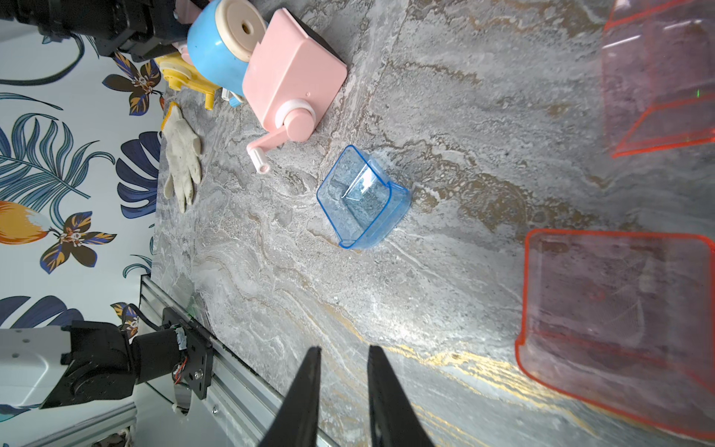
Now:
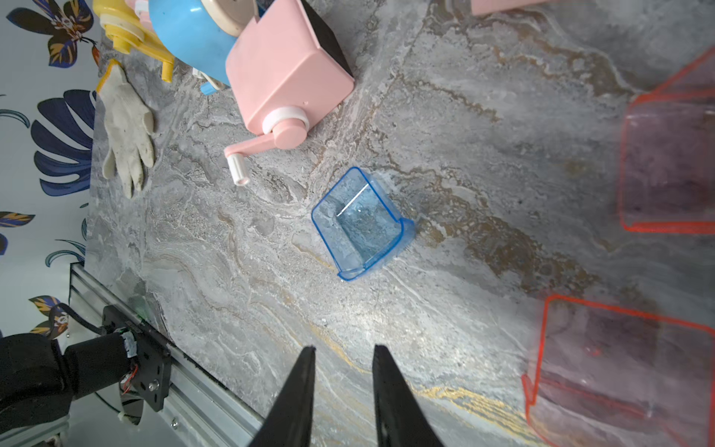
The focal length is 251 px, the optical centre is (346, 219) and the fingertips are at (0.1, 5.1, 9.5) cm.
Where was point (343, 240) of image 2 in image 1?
[349, 219]
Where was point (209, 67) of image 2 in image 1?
[230, 84]
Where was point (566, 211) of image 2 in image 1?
[554, 154]
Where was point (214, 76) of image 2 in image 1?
[237, 93]
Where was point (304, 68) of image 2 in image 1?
[298, 58]
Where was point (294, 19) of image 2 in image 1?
[286, 24]
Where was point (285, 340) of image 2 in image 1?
[304, 322]
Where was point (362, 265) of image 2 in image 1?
[362, 234]
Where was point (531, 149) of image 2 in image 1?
[512, 101]
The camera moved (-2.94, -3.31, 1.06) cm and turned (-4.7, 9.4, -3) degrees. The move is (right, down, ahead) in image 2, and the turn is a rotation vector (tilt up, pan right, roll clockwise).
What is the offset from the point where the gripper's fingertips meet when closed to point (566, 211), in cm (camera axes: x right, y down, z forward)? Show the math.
Match in image 1: (554, 154)
Lens distortion: small
Corrected for the turn = (554, 154) rotated by (4.7, -9.4, 3) degrees = (499, 149)
Disparity in x = 499 − 566 = -67 px
Pixels from centre = 499 − 346 = 153 px
Depth = (focal length × move right − pixels from centre × move ahead) ÷ disparity = (251 × (-2.94) − 153 × 1.06) ÷ (-67) = (-737.94 − 162.18) ÷ (-67) = -900.12 ÷ (-67) = 13.4 cm
Right of the camera = (x − centre x) × depth ÷ focal length = (566 − 346) × 13.4 ÷ 251 = 11.7 cm
Down from the camera = (y − centre y) × depth ÷ focal length = (211 − 219) × 13.4 ÷ 251 = -0.4 cm
From the fingertips = (right, down, depth) − fingertips = (11.7, -0.4, 13.4) − (0.1, 5.1, 9.5) = (11.6, -5.5, 3.9) cm
Between the fingers? no
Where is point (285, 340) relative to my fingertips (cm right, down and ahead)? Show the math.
Match in image 1: (304, 322)
Lens distortion: small
Corrected for the turn = (304, 322) rotated by (4.7, -9.4, 3) degrees = (257, 299)
Disparity in y = 299 − 340 = -41 px
Pixels from centre = 299 − 219 = 80 px
Depth = (focal length × move down − pixels from centre × move ahead) ÷ disparity = (251 × (-3.31) − 80 × 1.06) ÷ (-41) = (-830.81 − 84.8) ÷ (-41) = -915.61 ÷ (-41) = 22.3 cm
Right of the camera ≈ -5.4 cm
Down from the camera ≈ 10.1 cm
From the fingertips = (right, down, depth) − fingertips = (-5.4, 10.1, 22.3) − (0.1, 5.1, 9.5) = (-5.5, 5.0, 12.8) cm
Between the fingers? no
